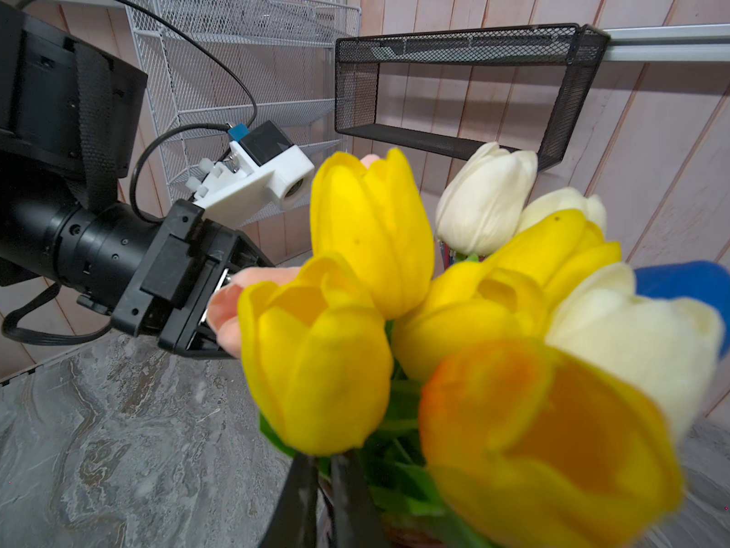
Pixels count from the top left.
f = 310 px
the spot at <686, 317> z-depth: 7.4 centimetres
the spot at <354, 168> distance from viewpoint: 8.1 centimetres
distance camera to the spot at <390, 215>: 7.8 centimetres
